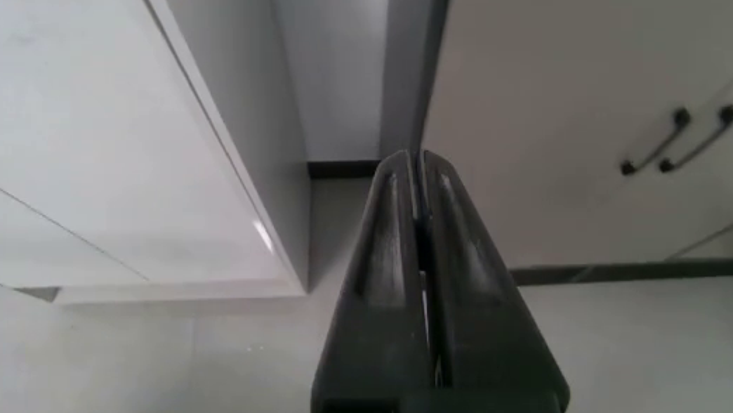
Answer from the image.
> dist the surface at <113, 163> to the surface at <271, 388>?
about 28.9 in
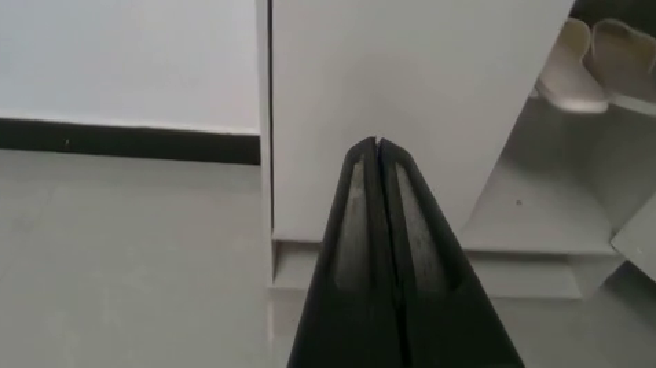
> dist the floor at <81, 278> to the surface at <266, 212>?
about 15.6 in
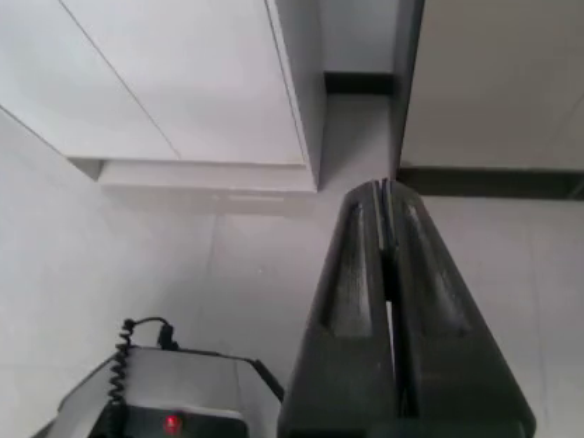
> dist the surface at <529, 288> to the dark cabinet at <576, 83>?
about 20.2 in
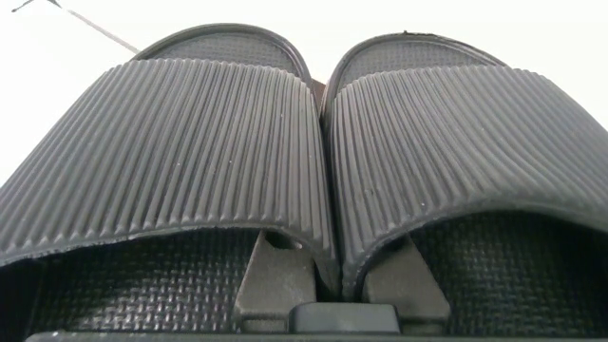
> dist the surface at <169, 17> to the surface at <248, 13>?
about 4.4 in
